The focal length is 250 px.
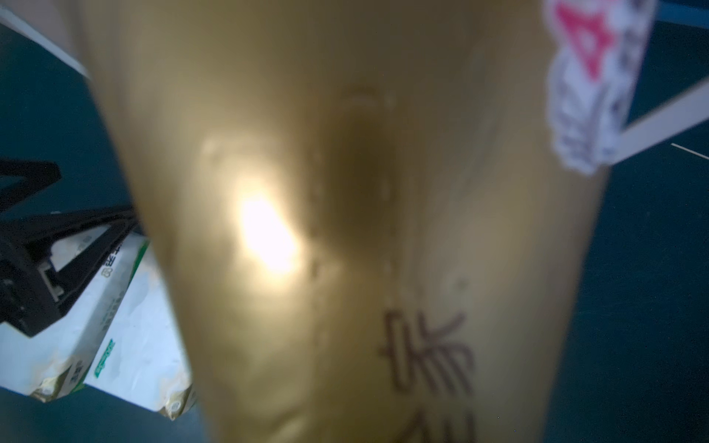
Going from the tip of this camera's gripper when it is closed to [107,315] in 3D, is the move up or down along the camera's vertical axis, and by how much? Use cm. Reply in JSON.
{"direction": "down", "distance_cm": 4.3}

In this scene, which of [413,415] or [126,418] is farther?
[126,418]

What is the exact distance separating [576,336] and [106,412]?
0.485m

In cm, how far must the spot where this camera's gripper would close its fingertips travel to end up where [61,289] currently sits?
19.8

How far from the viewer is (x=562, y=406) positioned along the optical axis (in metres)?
0.248

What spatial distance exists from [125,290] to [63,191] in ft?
0.566

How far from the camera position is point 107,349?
0.210m

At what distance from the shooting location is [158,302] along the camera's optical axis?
22.1 centimetres

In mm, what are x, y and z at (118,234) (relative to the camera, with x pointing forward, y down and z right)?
(189, 17, -180)

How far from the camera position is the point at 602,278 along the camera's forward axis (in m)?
0.280

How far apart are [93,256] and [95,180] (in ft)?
0.680

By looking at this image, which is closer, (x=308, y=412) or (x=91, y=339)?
(x=308, y=412)

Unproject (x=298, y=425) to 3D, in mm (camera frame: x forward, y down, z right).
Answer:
(62, 50, -14)

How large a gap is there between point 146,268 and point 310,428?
23.5 cm

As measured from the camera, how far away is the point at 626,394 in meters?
0.251

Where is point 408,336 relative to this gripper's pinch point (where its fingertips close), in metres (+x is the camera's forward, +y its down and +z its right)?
(-0.021, -0.016, 0.015)

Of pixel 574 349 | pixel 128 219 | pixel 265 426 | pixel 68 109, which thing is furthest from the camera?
pixel 68 109

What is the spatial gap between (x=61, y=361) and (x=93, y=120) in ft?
0.920

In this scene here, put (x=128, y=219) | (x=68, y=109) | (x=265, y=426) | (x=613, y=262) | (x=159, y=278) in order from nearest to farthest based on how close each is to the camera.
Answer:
(x=265, y=426) → (x=128, y=219) → (x=159, y=278) → (x=613, y=262) → (x=68, y=109)

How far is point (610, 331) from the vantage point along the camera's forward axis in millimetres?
266

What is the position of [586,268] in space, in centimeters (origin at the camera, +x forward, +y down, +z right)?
(28.3, 6.2, 26.4)

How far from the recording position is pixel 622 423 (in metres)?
0.244

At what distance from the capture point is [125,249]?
0.241 meters

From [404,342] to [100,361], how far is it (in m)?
0.276

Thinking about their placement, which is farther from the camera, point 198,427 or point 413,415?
point 198,427

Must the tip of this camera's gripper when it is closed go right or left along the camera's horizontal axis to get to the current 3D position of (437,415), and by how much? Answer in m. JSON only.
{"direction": "right", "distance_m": 0.019}

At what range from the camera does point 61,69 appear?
0.353m
